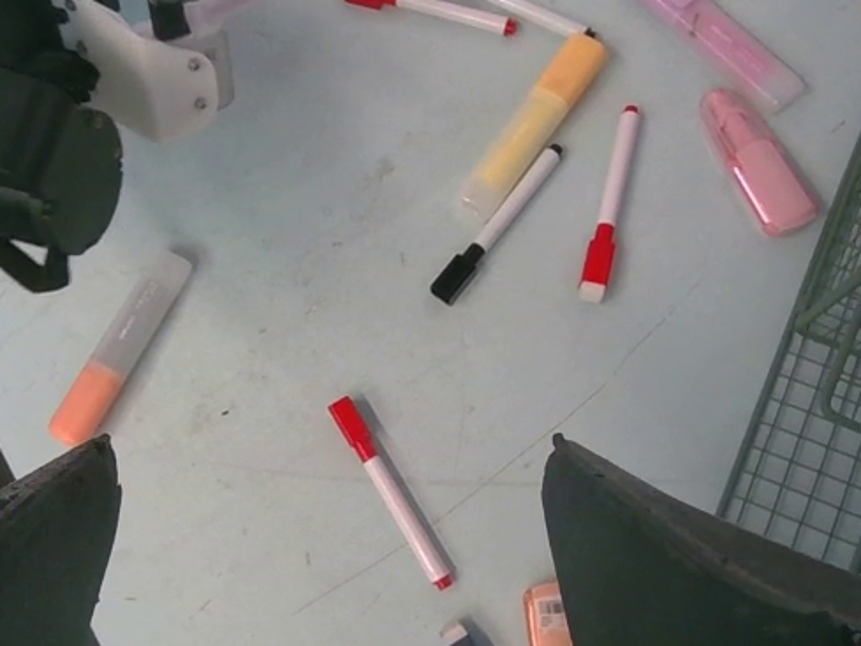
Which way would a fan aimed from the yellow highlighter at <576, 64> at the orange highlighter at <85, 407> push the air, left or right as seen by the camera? Left.
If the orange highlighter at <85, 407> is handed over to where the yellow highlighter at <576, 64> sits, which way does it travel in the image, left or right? Right.
